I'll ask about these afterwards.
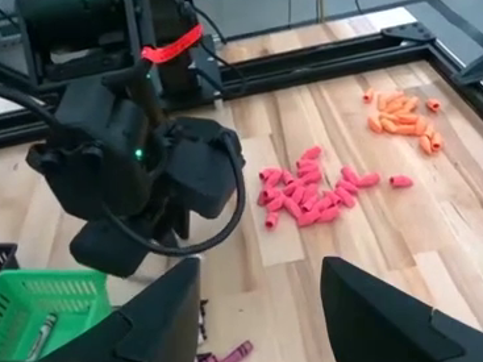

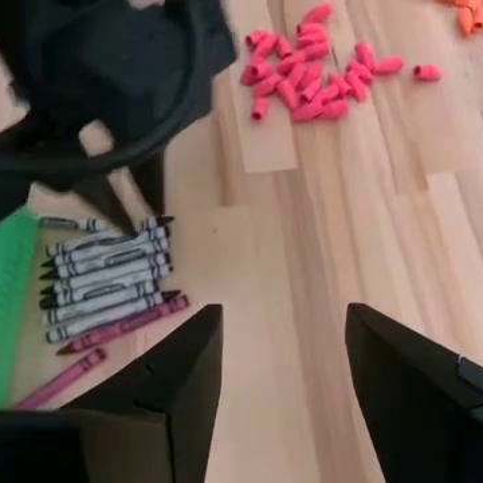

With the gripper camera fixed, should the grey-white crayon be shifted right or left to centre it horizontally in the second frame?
right
